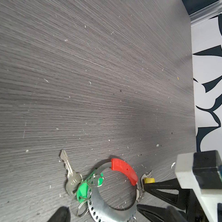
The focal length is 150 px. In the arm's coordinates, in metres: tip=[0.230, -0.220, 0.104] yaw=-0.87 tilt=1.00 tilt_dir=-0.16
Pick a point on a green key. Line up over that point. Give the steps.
Green key: at (82, 189)
Where the gripper would land: (113, 216)
Gap right in the image ≈ 0.050 m (as if seen from straight overhead; perspective puts the point's pixel left of the landing spot)
Gap up in the image ≈ -0.008 m (as if seen from straight overhead; perspective puts the point's pixel above the landing spot)
Image right, in the arm's axes = (cos(yaw), sin(yaw)) = (cos(-0.87), sin(-0.87)) = (0.645, -0.764)
Image up, in the arm's axes = (-sin(yaw), cos(yaw)) = (0.764, 0.645)
Move = gap right × image right + gap up × image up = 0.050 × (0.645, -0.764) + (-0.008) × (0.764, 0.645) = (0.026, -0.043) m
Target = tip + move = (0.230, -0.220) + (0.026, -0.043) = (0.256, -0.263) m
Length of the move = √(0.026² + (-0.043)²) = 0.050 m
Already lined up (within 0.02 m)? 0.050 ≥ 0.02, so no
